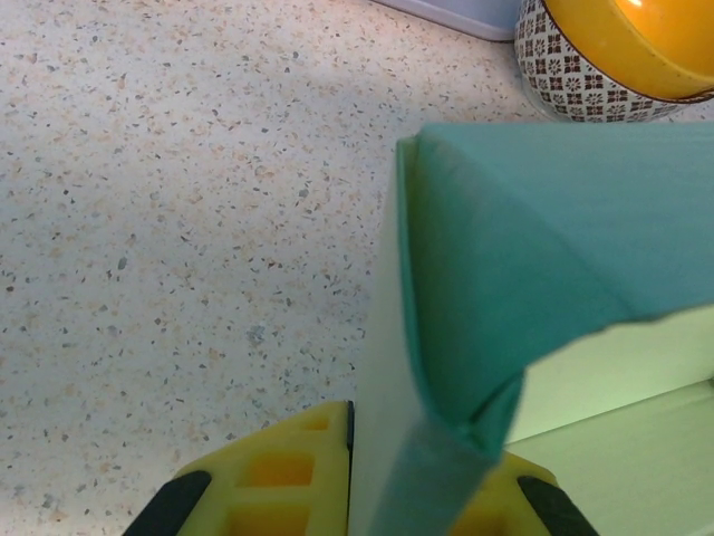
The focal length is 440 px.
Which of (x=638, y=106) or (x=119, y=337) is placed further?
(x=638, y=106)

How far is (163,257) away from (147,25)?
0.13m

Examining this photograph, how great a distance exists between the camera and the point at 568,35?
0.635 feet

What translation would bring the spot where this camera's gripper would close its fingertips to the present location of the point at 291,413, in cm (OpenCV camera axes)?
(-2.8, 2.5, 8.3)

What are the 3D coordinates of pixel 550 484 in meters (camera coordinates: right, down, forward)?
(0.027, 0.030, 0.060)

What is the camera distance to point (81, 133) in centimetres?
19.6

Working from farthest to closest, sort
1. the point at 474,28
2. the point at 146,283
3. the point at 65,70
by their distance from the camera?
the point at 474,28 > the point at 65,70 > the point at 146,283

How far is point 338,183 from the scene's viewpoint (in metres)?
0.21

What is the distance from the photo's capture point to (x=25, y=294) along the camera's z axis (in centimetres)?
17.0

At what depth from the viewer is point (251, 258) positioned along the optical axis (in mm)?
194

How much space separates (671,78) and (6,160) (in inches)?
11.36

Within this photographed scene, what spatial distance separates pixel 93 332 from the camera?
6.74 inches

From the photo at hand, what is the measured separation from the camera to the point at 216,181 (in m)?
0.20

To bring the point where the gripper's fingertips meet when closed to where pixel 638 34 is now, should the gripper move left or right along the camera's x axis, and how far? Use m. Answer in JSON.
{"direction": "right", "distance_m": 0.113}

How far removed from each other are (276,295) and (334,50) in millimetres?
144

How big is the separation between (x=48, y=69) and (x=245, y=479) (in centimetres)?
22.8

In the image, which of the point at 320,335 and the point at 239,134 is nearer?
the point at 320,335

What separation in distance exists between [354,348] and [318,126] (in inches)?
4.51

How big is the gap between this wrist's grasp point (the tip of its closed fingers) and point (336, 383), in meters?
0.09

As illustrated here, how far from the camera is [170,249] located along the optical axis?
18.8 cm

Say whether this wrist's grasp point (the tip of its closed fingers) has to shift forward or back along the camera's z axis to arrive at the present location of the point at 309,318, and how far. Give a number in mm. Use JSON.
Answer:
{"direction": "forward", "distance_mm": 98}

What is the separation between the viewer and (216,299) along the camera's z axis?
0.18 meters

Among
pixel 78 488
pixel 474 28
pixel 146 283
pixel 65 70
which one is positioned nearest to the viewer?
pixel 78 488

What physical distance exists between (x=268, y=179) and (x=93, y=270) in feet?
0.28

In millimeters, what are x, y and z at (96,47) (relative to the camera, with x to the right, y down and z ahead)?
(-128, -108, 212)

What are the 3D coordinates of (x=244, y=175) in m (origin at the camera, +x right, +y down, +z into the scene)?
(-0.053, -0.043, 0.206)

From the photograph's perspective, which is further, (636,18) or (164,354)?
(636,18)
